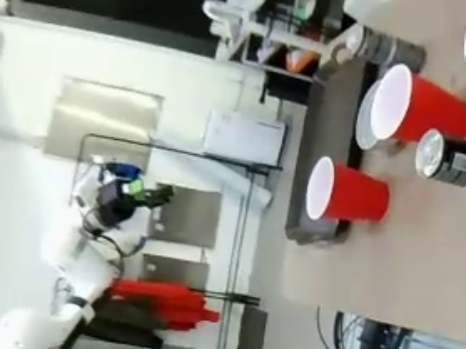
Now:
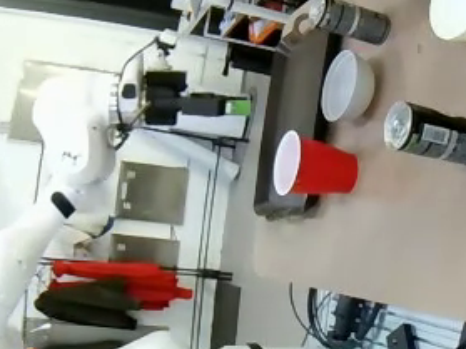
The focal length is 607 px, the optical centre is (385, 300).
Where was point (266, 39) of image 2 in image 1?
[303, 68]
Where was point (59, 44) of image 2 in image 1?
[98, 62]
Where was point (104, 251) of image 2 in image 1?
[134, 270]
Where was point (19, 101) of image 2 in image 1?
[56, 116]
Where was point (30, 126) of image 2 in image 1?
[67, 142]
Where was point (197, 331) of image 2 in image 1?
out of view
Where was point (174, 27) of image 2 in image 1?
[212, 52]
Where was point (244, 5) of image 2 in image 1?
[283, 34]
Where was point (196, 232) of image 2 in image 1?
[226, 256]
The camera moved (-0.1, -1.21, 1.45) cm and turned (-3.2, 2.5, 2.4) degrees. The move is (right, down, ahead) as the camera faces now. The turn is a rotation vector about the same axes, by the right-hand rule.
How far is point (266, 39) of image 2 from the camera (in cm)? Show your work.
In image 1: (303, 68)
Lens distortion: too large to triangulate
Estimated depth ~ 352.6 cm
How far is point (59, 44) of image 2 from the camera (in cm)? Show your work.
In image 1: (98, 62)
Lens distortion: too large to triangulate
Estimated depth ~ 368.9 cm
